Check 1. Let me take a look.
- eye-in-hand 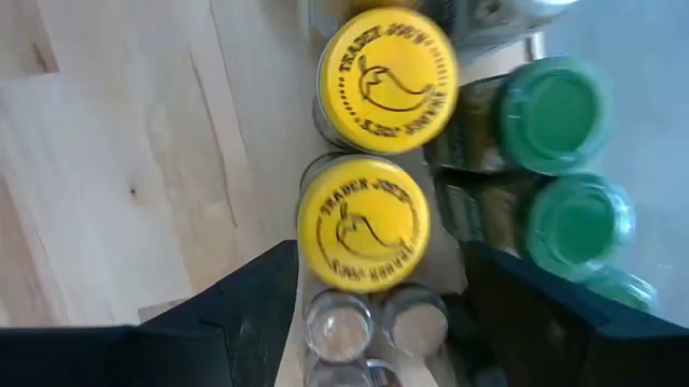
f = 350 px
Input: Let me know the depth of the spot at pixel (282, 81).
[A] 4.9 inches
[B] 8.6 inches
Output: B
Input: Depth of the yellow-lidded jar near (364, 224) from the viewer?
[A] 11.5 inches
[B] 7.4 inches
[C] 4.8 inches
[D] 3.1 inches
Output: C
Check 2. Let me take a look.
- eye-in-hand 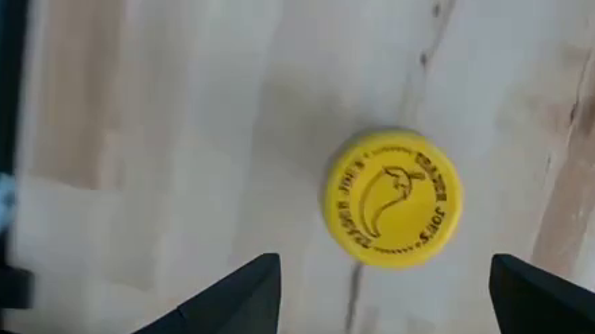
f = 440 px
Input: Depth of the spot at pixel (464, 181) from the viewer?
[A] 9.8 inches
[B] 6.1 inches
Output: A
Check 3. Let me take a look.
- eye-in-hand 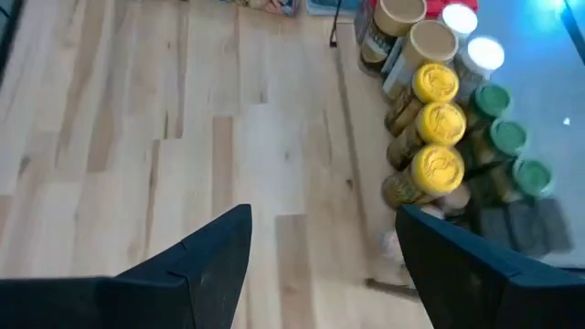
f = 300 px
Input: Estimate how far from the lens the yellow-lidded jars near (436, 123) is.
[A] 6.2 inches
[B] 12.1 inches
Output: B
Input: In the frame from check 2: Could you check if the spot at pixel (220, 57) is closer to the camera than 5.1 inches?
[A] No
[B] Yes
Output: A
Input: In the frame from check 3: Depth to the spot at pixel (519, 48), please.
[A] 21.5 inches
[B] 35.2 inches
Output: A
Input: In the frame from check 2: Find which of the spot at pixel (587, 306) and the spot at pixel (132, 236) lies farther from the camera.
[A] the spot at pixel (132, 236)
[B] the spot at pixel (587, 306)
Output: A
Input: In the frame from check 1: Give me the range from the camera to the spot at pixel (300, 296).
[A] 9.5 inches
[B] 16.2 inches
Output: A
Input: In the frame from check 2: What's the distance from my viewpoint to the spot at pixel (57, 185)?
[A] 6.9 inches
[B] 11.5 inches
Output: B
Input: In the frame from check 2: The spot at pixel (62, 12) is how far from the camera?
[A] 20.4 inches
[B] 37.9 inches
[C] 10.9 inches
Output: C
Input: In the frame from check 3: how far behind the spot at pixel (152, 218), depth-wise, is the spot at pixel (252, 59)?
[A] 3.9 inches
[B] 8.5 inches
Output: A
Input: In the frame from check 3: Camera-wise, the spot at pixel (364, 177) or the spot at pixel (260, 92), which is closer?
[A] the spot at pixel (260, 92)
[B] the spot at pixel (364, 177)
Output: B
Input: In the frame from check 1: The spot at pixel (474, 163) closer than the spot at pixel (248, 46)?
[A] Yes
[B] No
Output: A
